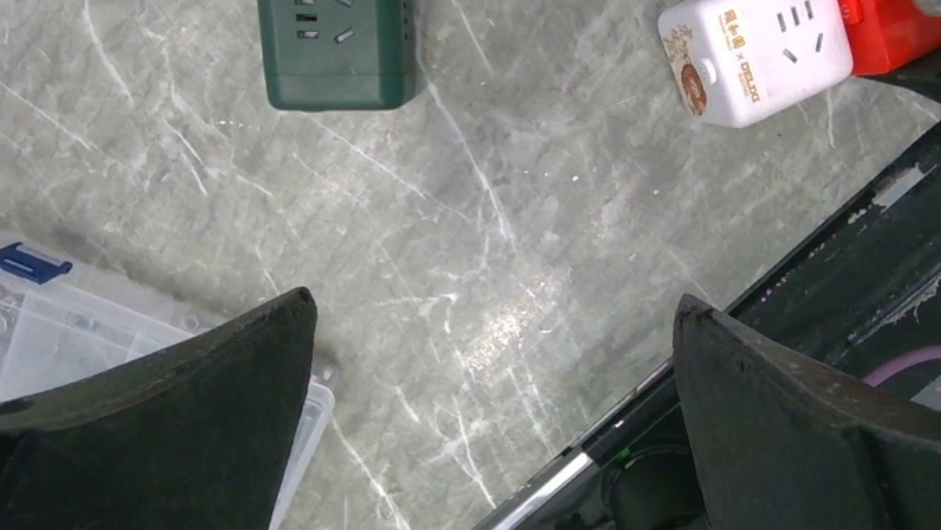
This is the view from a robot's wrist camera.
If the dark green cube adapter were pushed toward the left edge of the photo, would it get horizontally farther from the red plug? Yes
Counting the white socket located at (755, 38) and the dark green cube adapter, how many lie further left in the image than the dark green cube adapter: none or one? None
If someone blew on the white socket from the side facing the middle of the photo, which way would it drift in the image, right or left? Right
With pixel x growing to the right, is the red plug's x-coordinate smaller or larger than the gripper's in the camera image? Larger
